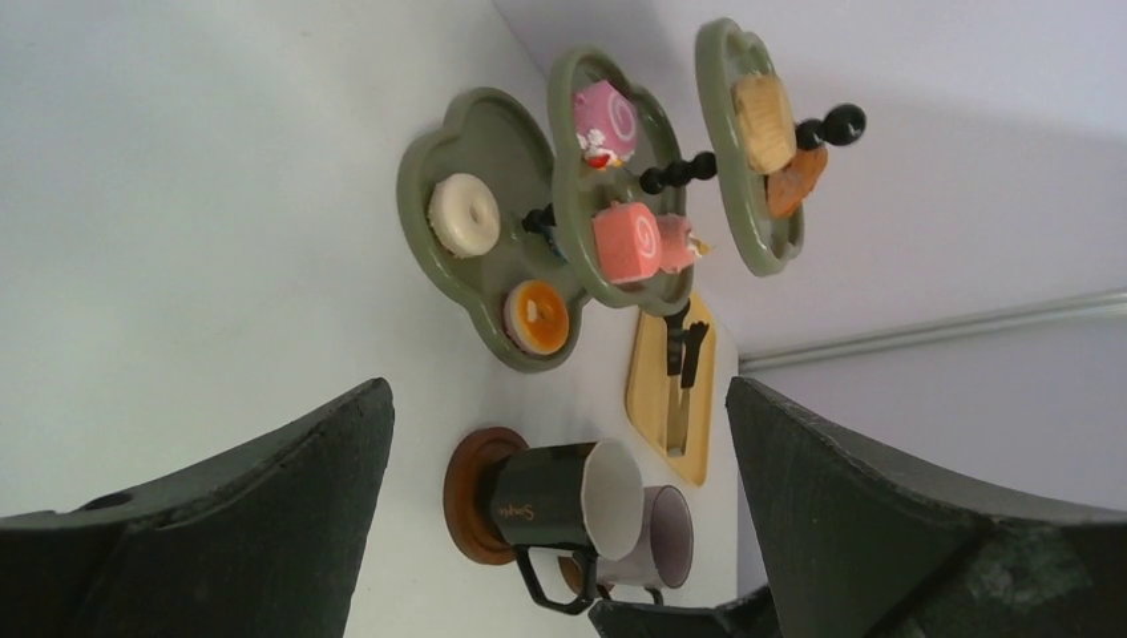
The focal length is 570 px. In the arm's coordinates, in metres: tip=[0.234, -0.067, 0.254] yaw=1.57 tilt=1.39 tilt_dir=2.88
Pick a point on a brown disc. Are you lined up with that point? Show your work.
Brown disc: at (491, 444)
Going straight down, the gripper lands at: (155, 464)
Gap right in the picture ≈ 0.238 m
Gap up in the picture ≈ 0.040 m
Picture right, in the arm's axes = (cos(yaw), sin(yaw)) = (cos(1.57), sin(1.57)) = (0.001, 1.000)
Picture up, in the arm's axes = (-sin(yaw), cos(yaw)) = (-1.000, 0.001)
Move = gap right × picture right + gap up × picture up = 0.238 × (0.001, 1.000) + 0.040 × (-1.000, 0.001) = (-0.040, 0.238) m
New position = tip + move = (0.234, -0.067) + (-0.040, 0.238) = (0.194, 0.171) m
Distance to move = √((-0.040)² + 0.238²) = 0.241 m
Lined up (within 0.02 m)? 0.241 ≥ 0.02, so no
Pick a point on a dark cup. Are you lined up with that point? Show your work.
Dark cup: at (561, 492)
Going straight down, the gripper lands at: (155, 464)
Gap right in the picture ≈ 0.210 m
Gap up in the picture ≈ -0.005 m
Picture right, in the arm's axes = (cos(yaw), sin(yaw)) = (cos(1.57), sin(1.57)) = (0.001, 1.000)
Picture up, in the arm's axes = (-sin(yaw), cos(yaw)) = (-1.000, 0.001)
Move = gap right × picture right + gap up × picture up = 0.210 × (0.001, 1.000) + (-0.005) × (-1.000, 0.001) = (0.005, 0.210) m
New position = tip + move = (0.234, -0.067) + (0.005, 0.210) = (0.239, 0.143) m
Distance to move = √(0.005² + 0.210²) = 0.210 m
Lined up (within 0.02 m)? 0.210 ≥ 0.02, so no
